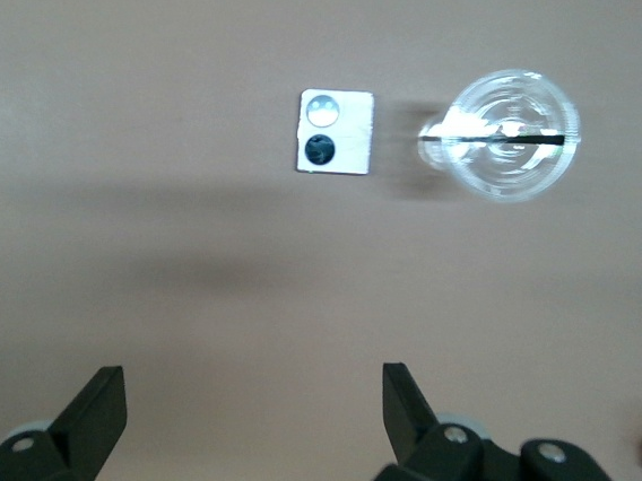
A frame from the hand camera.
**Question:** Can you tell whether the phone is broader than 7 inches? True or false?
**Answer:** False.

